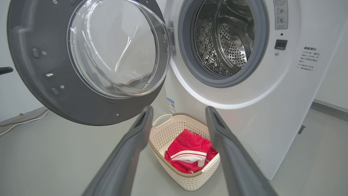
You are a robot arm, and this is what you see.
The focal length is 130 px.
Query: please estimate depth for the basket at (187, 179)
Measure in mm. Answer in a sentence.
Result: From the lens, the basket at (187, 179) is about 378 mm away.
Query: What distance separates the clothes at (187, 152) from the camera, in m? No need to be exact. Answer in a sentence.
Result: The estimated depth of the clothes at (187, 152) from the camera is 0.45 m.
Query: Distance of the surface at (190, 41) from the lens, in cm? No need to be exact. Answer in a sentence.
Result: The surface at (190, 41) sits 49 cm from the camera.
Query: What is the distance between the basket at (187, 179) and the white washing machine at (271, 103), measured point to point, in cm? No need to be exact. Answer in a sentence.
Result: The 3D distance between the basket at (187, 179) and the white washing machine at (271, 103) comes to 30 cm.
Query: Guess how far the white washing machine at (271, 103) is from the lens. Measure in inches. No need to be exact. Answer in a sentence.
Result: Along the camera's viewing axis, the white washing machine at (271, 103) is 13 in out.
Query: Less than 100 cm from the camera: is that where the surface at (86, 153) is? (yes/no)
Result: Yes.
